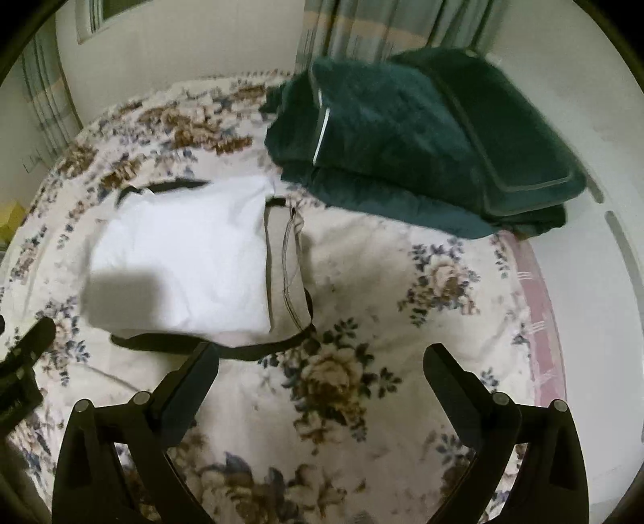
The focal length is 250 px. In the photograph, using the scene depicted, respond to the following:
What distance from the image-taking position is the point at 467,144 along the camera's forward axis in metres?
0.45

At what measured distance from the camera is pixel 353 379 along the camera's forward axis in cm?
35.7

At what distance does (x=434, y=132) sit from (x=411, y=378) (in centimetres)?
51.3

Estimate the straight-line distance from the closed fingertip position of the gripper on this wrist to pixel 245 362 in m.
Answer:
0.26

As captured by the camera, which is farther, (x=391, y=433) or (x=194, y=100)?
(x=194, y=100)

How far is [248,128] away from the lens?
604mm

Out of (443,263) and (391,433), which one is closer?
(391,433)

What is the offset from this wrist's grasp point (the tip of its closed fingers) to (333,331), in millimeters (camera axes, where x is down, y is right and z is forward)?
(55, 24, 257)

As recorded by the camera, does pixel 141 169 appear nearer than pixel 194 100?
Yes

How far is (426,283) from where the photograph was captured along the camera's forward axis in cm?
45.5

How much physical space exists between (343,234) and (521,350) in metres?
0.49

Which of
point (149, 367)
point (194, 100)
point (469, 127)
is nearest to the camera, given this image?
point (149, 367)

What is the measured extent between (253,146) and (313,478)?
27.73 inches

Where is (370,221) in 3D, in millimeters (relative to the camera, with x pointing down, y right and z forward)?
(-105, 108, 502)

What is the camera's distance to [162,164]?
507mm

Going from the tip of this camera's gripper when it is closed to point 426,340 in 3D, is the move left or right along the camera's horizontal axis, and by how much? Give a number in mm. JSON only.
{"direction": "right", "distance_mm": 190}

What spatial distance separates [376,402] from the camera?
342mm

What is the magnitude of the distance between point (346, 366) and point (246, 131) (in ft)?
2.08

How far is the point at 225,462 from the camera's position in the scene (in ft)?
0.87

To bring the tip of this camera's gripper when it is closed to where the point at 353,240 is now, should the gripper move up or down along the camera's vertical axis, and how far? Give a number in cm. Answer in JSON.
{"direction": "up", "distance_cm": 9.8}

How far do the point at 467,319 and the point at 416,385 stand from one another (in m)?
0.18

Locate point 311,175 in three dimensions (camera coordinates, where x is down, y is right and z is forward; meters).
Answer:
(-0.209, -0.013, 0.512)

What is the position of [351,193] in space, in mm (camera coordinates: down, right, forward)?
(-170, 72, 513)

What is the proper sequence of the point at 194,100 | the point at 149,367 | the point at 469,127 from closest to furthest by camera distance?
the point at 149,367 < the point at 469,127 < the point at 194,100

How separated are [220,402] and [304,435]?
130 mm

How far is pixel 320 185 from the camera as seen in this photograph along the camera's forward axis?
513 mm

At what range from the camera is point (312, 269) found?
0.43 m
